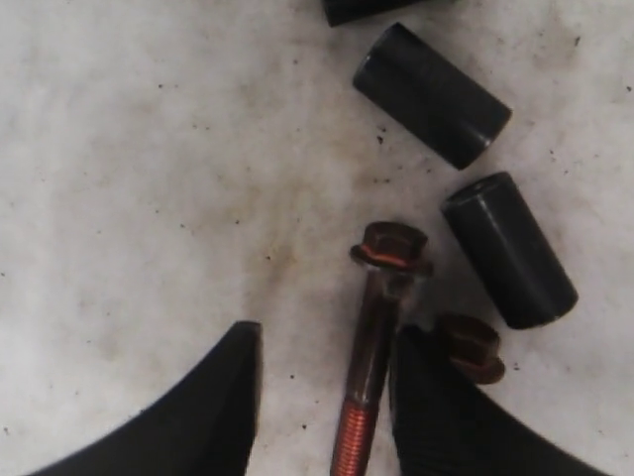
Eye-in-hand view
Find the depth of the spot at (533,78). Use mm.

119 millimeters.

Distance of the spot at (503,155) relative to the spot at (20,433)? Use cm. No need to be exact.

17 centimeters.

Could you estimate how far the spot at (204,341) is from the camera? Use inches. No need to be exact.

6 inches.

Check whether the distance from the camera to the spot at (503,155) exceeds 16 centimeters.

Nope.

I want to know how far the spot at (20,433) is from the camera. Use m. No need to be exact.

0.15 meters.

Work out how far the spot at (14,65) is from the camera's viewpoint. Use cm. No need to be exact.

14 centimeters.

